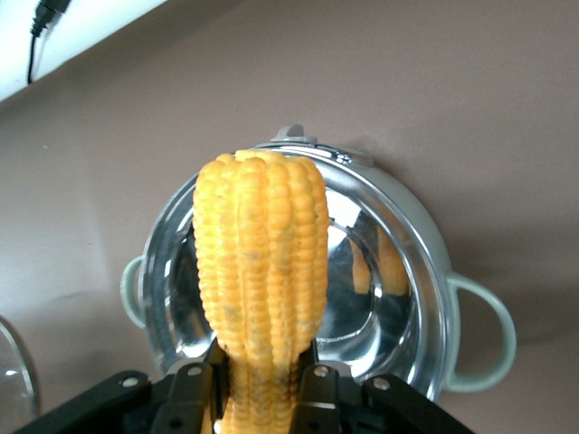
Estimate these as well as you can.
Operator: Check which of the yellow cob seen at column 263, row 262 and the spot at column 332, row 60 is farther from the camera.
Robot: The spot at column 332, row 60 is the farther one.
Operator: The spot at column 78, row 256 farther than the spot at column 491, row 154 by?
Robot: Depth difference is 8.4 inches.
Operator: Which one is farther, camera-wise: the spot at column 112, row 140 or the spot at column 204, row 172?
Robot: the spot at column 112, row 140
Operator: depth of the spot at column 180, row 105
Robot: Looks like 17.2 inches.
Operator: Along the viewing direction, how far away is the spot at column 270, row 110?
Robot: Maybe 15.3 inches.
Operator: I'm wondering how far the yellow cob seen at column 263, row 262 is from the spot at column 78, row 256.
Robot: Just about 20.4 inches.
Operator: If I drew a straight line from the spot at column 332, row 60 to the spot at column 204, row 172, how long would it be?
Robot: It comes to 11.5 inches.
